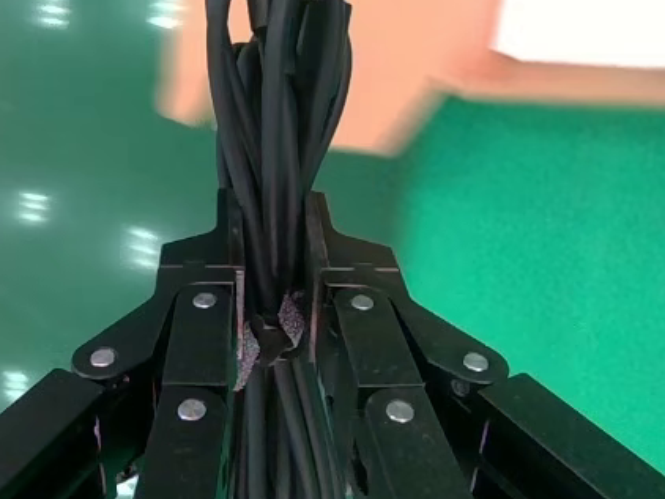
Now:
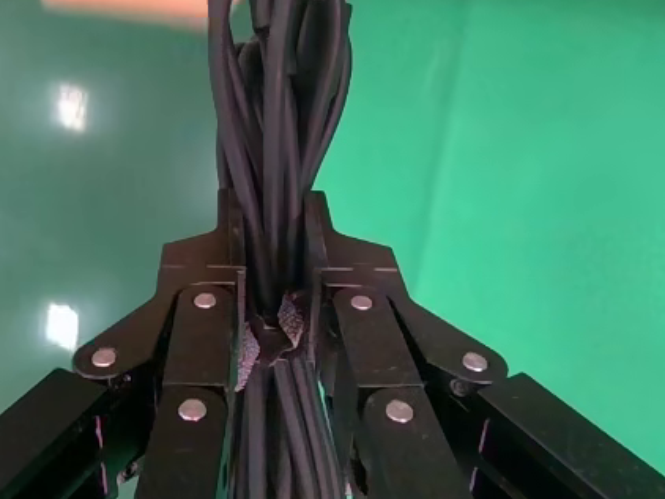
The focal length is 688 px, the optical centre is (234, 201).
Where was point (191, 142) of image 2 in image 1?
hidden
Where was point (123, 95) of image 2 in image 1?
hidden
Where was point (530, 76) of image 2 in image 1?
[662, 203]
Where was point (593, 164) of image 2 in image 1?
out of view
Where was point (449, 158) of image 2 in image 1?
[592, 273]
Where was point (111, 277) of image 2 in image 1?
hidden
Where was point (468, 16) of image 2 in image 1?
[603, 156]
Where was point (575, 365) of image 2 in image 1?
out of view
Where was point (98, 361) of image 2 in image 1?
on the gripper
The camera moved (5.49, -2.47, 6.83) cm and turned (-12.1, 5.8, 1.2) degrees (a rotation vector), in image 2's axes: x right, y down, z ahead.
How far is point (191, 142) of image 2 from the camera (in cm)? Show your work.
Same point in image 1: hidden, so can't triangulate
Depth by eye ~ 42.2 cm
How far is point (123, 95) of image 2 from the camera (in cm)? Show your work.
Same point in image 1: hidden, so can't triangulate
Depth by eye ~ 45.8 cm
